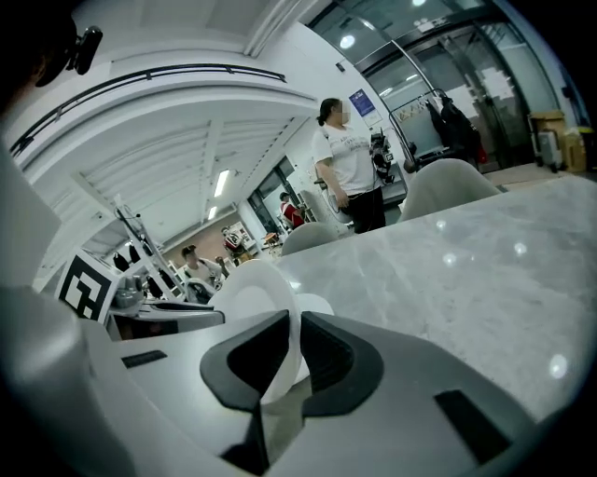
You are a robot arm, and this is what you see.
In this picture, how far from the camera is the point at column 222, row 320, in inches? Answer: 6.2 inches
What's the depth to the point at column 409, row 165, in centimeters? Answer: 172.1 centimeters
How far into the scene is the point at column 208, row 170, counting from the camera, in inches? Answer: 94.9 inches
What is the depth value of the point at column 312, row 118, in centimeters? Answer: 239.7 centimeters
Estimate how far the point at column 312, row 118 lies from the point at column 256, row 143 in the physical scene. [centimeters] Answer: 134.2 centimeters
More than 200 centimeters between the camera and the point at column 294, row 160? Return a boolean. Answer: true
